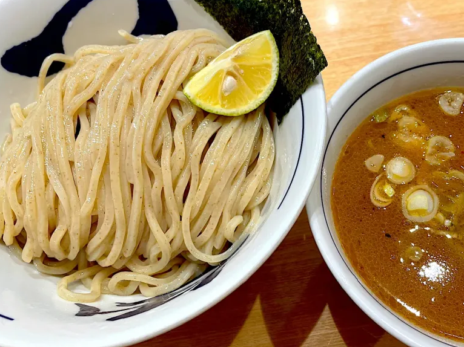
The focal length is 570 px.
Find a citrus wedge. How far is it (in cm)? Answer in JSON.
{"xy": [237, 77], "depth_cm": 24.2}
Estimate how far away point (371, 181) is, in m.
0.251
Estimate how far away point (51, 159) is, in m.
0.240
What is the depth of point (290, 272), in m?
0.266
